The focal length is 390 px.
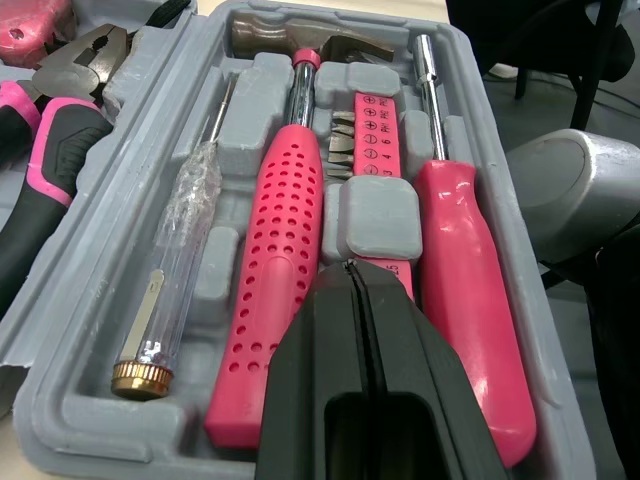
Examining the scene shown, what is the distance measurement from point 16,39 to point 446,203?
6.84 inches

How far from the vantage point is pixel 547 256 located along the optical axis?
10.87 inches

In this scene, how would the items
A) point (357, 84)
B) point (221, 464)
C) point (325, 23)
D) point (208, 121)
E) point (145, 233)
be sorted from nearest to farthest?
1. point (221, 464)
2. point (145, 233)
3. point (208, 121)
4. point (357, 84)
5. point (325, 23)

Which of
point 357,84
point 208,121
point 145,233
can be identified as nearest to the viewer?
point 145,233

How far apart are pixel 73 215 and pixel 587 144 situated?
0.27 m

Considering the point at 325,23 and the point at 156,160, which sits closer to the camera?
the point at 156,160

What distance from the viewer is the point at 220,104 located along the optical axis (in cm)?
14.4

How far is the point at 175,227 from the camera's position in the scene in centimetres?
11.1

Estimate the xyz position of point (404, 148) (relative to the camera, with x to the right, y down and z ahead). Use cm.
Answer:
(3.0, -3.3, 14.0)

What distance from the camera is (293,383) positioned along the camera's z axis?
6.1 centimetres

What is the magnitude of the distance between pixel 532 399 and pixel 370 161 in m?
0.08

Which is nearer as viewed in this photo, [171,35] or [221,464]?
[221,464]

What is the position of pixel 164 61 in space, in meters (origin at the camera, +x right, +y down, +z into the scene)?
(-0.060, -0.071, 0.152)

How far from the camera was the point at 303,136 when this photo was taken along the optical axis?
13.0cm

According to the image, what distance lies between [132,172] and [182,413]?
0.07m

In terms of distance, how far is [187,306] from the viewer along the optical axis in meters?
0.10

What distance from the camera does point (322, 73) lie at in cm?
15.9

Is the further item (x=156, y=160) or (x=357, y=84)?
(x=357, y=84)

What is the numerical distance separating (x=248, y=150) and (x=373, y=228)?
49mm

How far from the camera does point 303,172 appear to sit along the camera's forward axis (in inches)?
4.69

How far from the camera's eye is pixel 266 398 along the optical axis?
2.39 inches

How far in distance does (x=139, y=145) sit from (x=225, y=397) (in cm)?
8.2

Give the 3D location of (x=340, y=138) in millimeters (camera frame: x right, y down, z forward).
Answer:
(7, -37, 141)
